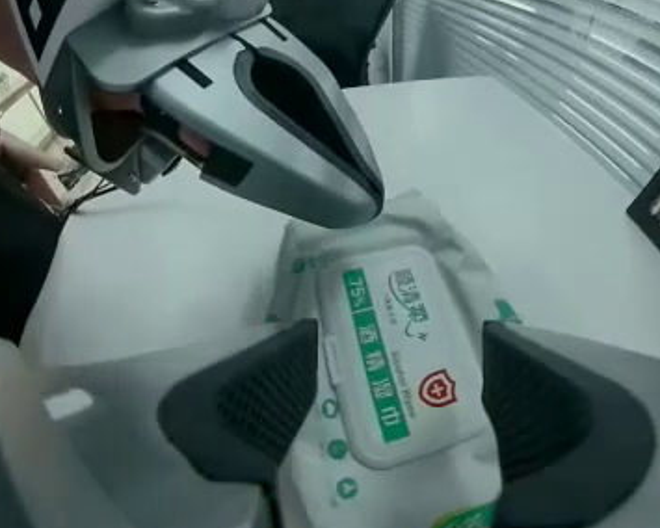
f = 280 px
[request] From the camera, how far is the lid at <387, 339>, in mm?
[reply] 138 mm
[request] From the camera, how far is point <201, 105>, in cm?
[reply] 8.3 cm
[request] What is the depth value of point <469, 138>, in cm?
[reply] 27.1 cm
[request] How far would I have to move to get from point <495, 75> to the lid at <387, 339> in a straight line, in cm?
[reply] 51.9 cm
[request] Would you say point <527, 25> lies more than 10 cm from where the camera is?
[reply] Yes
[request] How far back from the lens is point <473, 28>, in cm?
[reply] 37.8 cm
